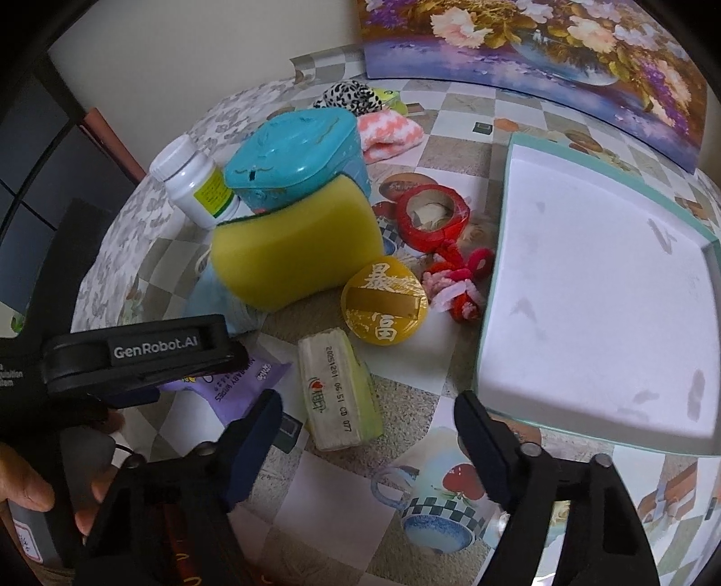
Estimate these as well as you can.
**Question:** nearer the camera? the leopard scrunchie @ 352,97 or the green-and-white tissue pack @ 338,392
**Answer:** the green-and-white tissue pack

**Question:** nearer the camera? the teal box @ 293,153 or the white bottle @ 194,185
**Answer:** the teal box

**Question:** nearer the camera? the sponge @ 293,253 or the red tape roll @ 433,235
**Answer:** the sponge

